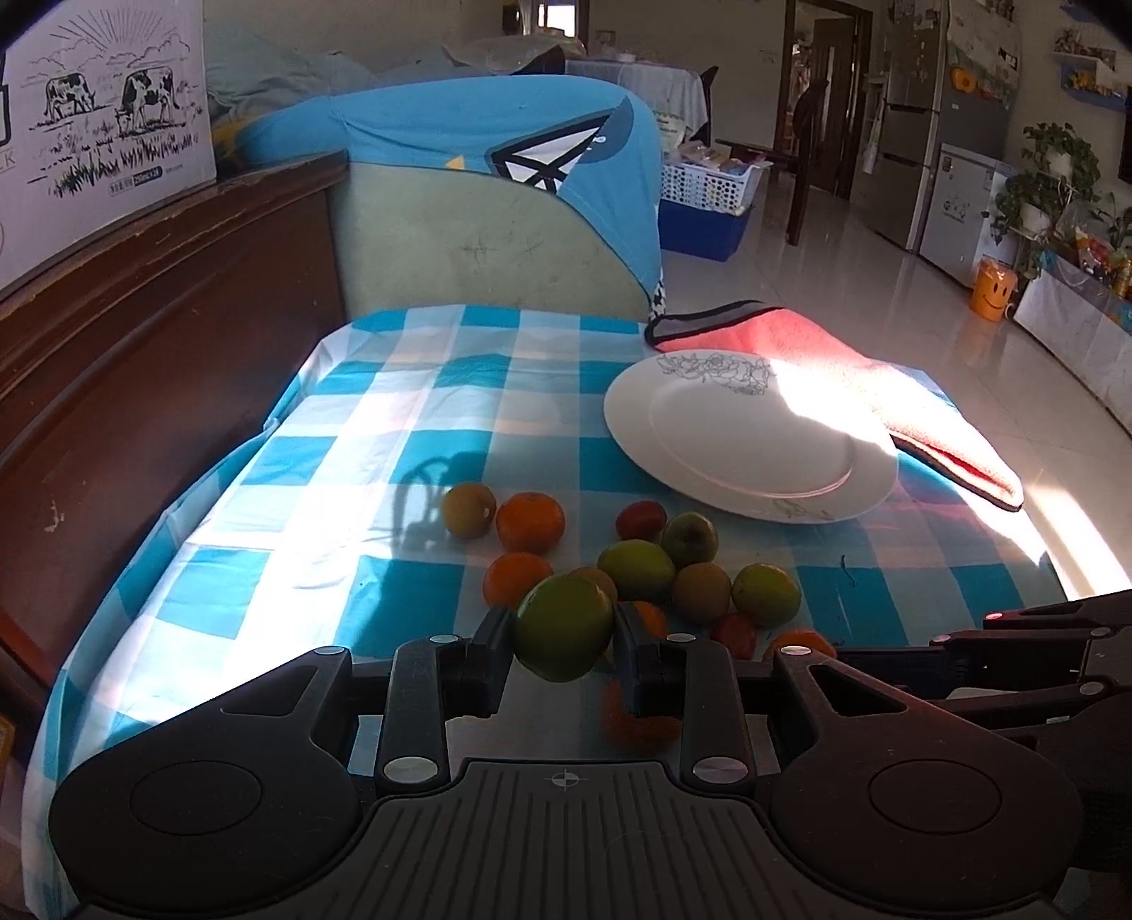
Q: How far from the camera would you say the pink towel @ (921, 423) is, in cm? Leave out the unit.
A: 33.3
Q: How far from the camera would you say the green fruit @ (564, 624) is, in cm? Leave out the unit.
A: 13.8
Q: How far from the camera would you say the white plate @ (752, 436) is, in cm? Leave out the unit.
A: 34.2
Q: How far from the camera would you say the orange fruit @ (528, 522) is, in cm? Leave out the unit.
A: 25.2
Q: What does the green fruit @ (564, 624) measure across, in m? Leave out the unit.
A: 0.026
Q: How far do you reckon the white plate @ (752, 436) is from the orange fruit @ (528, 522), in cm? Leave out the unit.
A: 17.7
